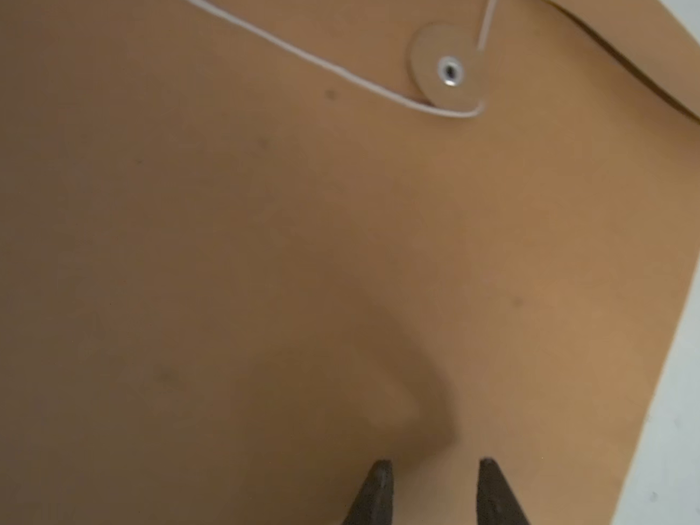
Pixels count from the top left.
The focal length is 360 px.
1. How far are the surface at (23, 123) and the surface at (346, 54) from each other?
77 millimeters
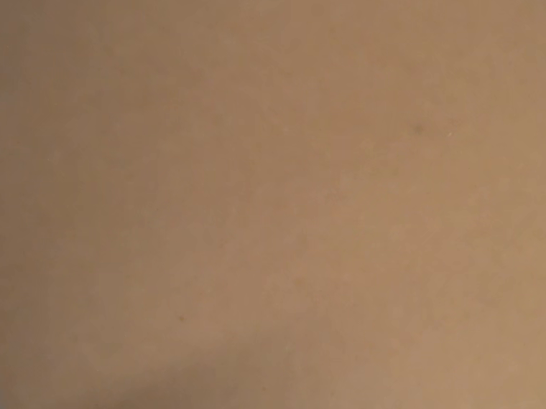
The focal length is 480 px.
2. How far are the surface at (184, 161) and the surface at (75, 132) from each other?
18 millimeters
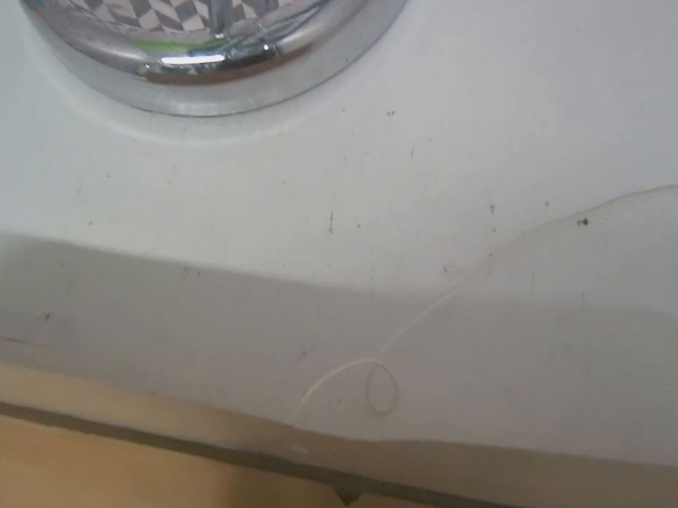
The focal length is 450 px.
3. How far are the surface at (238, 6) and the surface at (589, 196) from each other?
122 millimeters
